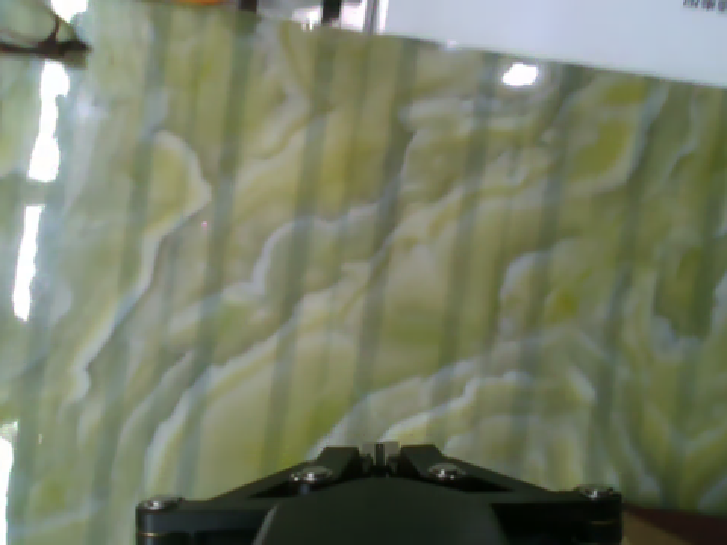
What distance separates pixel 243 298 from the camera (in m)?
0.335

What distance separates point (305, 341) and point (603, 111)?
0.183 metres

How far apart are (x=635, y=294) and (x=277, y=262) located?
0.175 meters

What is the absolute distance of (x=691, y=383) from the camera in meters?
0.331

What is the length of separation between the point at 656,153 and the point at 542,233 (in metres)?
0.067

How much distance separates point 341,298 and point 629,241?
143 mm

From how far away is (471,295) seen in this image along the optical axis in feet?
1.089

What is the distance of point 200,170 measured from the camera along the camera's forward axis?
1.088 ft

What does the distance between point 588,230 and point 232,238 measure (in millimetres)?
173

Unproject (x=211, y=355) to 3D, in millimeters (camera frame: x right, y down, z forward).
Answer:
(-74, 40, 336)

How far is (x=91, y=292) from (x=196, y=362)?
0.196 ft

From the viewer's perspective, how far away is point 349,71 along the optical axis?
0.328 metres

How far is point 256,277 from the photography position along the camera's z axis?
1.096 feet

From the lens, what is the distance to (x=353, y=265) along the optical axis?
333 millimetres

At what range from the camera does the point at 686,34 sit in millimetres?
323

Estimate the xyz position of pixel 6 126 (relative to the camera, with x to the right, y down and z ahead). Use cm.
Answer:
(-16.8, -6.9, 33.2)

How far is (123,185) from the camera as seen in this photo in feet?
1.092

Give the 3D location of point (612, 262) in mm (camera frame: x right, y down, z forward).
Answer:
(122, -5, 329)
